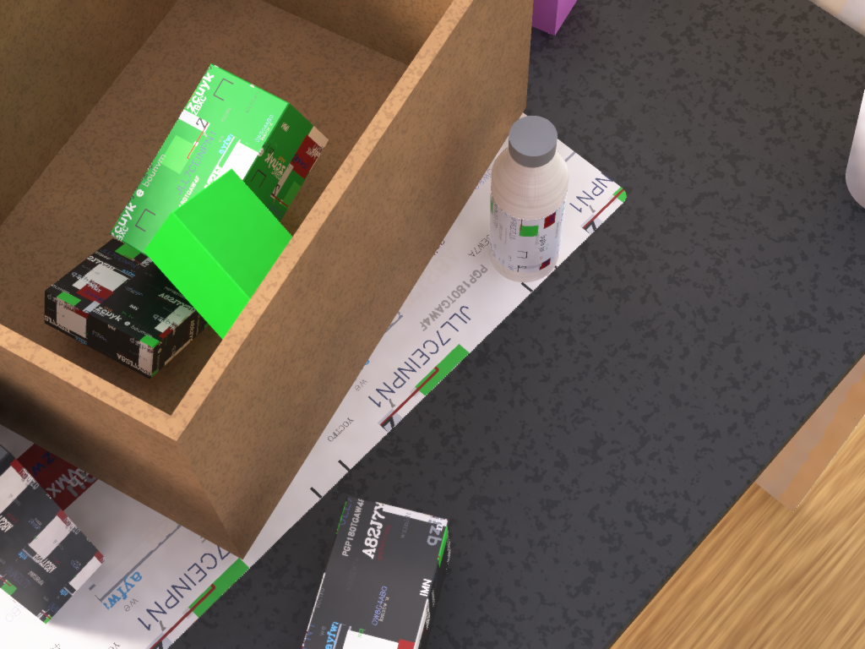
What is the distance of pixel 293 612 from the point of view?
85.3 cm

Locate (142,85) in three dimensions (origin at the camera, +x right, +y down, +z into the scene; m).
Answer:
(-0.223, -0.184, 1.027)

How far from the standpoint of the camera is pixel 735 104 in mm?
1012

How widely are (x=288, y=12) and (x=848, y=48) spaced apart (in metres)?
0.437

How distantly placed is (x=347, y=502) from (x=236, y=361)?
14.8 cm

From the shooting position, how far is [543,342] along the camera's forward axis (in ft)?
3.053

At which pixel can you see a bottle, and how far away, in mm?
[528,202], 853 mm

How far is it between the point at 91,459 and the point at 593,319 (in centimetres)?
35.3

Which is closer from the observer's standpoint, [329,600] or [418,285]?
[329,600]

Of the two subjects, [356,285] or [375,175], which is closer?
[375,175]

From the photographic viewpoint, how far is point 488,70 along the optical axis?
878 mm

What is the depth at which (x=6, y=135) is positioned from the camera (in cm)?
93.3

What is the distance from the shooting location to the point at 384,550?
0.790m

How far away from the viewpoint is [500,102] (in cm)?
94.1

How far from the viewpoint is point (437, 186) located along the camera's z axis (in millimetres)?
892

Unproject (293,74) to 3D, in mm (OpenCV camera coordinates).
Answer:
(-107, -192, 1028)

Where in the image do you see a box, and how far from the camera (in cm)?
[123, 308], 88.8 cm

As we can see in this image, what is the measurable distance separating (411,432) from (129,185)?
28.7 cm

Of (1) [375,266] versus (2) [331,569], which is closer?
(2) [331,569]
